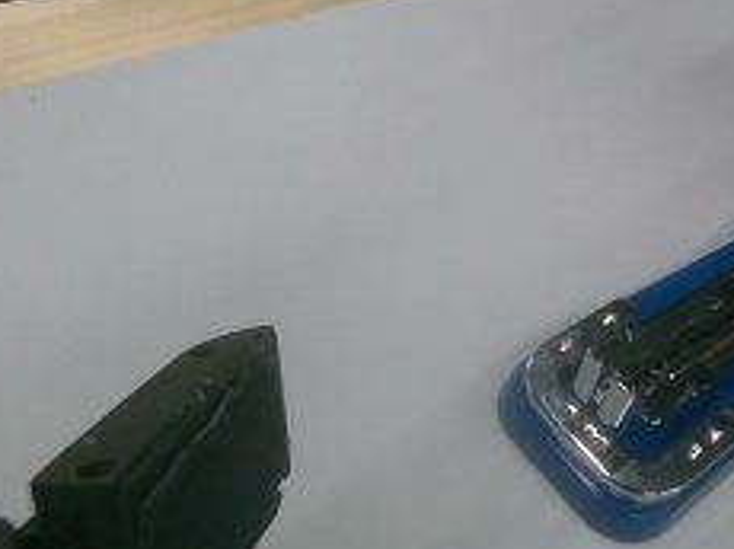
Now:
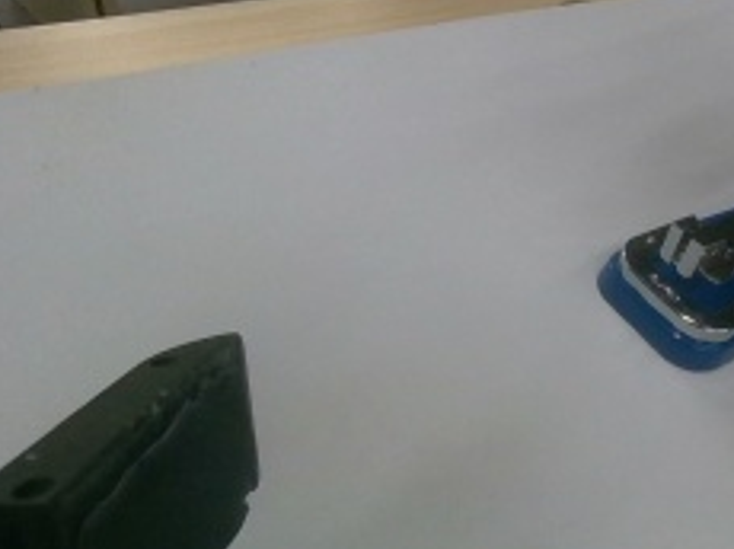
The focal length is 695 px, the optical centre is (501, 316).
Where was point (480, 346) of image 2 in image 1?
[327, 543]
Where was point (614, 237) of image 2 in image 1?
[525, 327]
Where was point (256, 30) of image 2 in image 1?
[71, 39]
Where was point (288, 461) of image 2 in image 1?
out of view
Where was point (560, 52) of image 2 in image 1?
[462, 45]
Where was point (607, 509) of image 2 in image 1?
out of view
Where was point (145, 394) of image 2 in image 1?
on the gripper
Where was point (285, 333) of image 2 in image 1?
out of view
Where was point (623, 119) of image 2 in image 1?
[543, 137]
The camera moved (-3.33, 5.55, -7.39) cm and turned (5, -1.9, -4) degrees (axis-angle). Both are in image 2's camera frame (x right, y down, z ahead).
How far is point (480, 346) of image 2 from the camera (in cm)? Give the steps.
Same point in image 1: (327, 543)
Lens distortion: small
Without the rotation = (327, 543) rotated by (-5, 1.9, 4) degrees = (328, 598)
Parallax in y = 598 − 346 = 252 px
Pixels from centre = 598 − 316 = 282 px
Depth = (focal length × move down − pixels from centre × move ahead) / parallax = (695 × 5.55 − 282 × (-7.39)) / 252 = (3857.25 − (-2083.98)) / 252 = 5941.23 / 252 = 23.6 cm
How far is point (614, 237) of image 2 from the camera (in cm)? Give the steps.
Same point in image 1: (525, 327)
Lens distortion: small
Without the rotation = (525, 327) rotated by (-5, 1.9, 4) degrees = (545, 390)
Parallax in y = 390 − 237 = 153 px
Pixels from centre = 390 − 316 = 74 px
Depth = (focal length × move down − pixels from centre × move ahead) / parallax = (695 × 5.55 − 74 × (-7.39)) / 153 = (3857.25 − (-546.86)) / 153 = 4404.11 / 153 = 28.8 cm
